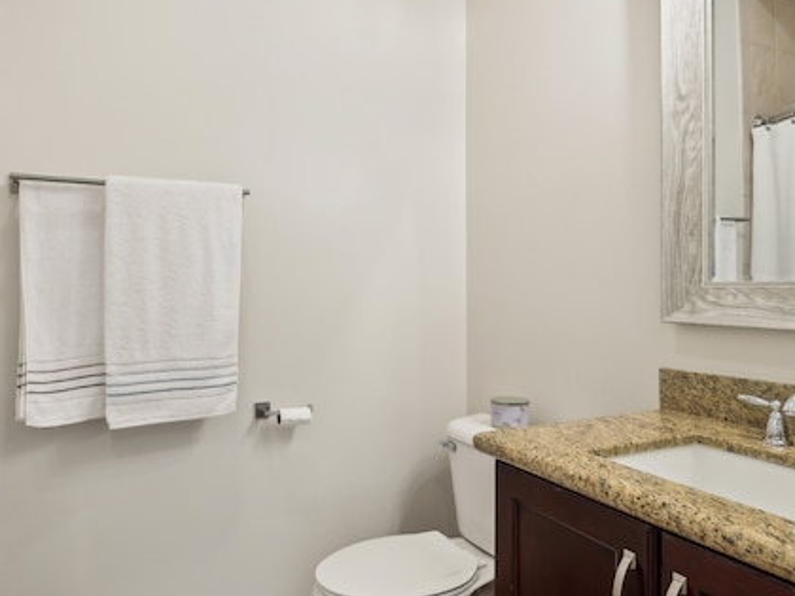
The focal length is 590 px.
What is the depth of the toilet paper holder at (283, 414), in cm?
185.7
